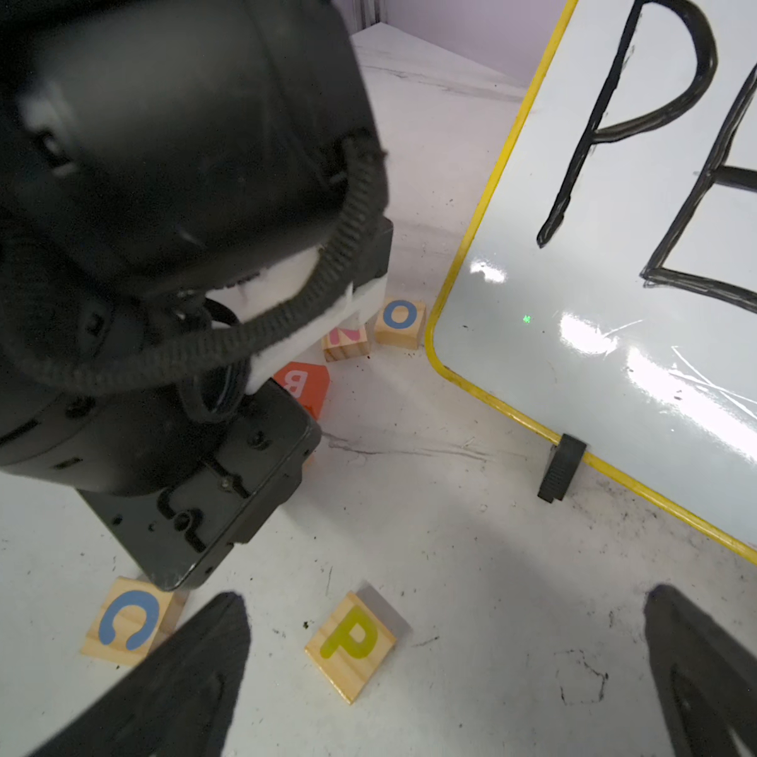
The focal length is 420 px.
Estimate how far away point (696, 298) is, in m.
0.213
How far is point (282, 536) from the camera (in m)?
0.225
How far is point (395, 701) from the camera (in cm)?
19.0
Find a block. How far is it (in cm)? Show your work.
Position in the image: (349, 645)
Opposite edges: (323, 625), (376, 668)
Apparent size = √((376 − 323)² + (668 − 625)²) = 68 px
Real size ≈ 2.9 cm
Depth = focal length × real size ÷ apparent size = 420 × 2.9 ÷ 68 = 17.9 cm
